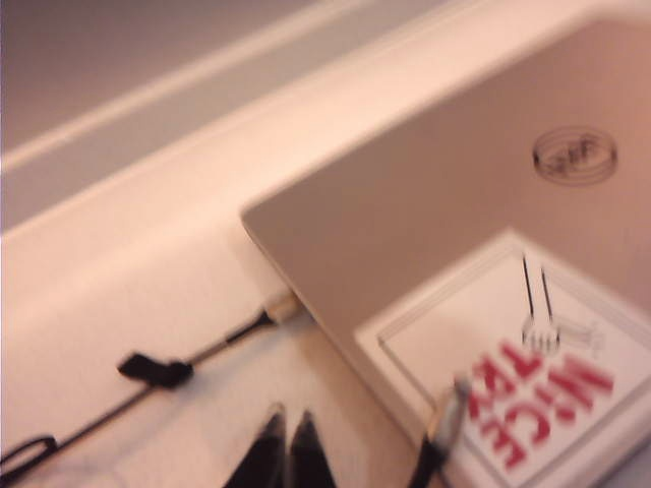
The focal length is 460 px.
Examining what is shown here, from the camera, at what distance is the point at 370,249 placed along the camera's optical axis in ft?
0.774

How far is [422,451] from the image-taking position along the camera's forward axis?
6.07 inches

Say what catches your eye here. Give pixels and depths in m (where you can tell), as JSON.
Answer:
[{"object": "white-and-red sticker", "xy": [529, 376], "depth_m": 0.168}, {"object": "pale connector", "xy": [282, 306], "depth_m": 0.234}, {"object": "black tie", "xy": [153, 368]}]

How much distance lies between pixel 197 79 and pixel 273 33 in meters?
0.081

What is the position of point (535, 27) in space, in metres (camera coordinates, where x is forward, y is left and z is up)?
(0.403, -0.175, 0.189)

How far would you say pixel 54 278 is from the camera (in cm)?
32.8

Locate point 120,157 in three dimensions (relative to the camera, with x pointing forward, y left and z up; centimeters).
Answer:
(40.4, 18.6, 7.7)

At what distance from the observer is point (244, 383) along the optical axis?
0.736 feet

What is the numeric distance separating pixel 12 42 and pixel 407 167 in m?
0.301

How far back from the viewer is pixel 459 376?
0.176m

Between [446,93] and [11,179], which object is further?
[11,179]

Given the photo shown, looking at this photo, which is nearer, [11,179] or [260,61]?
[11,179]

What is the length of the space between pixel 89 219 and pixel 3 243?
0.258 feet

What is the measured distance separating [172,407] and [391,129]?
21.4cm

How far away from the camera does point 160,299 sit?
0.928 feet

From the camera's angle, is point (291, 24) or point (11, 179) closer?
point (11, 179)

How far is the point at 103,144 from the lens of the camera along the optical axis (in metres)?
0.391

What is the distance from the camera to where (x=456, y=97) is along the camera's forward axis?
1.047 feet
